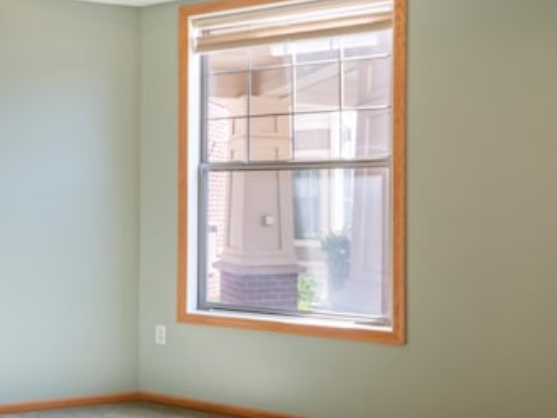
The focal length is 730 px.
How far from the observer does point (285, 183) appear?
4.03 meters

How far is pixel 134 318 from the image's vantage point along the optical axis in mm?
4265

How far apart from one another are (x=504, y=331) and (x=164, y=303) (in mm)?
1830

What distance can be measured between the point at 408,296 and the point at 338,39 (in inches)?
53.5

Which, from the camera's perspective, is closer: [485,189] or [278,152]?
[485,189]

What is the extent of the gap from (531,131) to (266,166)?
1.38 m

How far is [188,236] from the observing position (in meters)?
4.14

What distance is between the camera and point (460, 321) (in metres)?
3.47

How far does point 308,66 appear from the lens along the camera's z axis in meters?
3.94

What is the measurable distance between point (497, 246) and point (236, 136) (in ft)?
5.01

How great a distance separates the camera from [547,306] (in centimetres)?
332

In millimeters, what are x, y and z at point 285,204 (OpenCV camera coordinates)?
(32, -25, 4042)

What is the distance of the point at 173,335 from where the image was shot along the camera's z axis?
4.17 metres

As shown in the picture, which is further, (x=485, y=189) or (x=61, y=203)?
(x=61, y=203)

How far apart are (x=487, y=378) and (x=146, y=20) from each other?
2640 mm

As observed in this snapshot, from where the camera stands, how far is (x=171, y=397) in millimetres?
4165

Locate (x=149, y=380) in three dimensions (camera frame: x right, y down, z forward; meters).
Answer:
(-0.75, 0.99, 4.23)

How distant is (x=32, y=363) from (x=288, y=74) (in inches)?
83.8

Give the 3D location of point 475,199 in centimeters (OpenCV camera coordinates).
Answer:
(89, -5, 344)

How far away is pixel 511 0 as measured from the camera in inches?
132
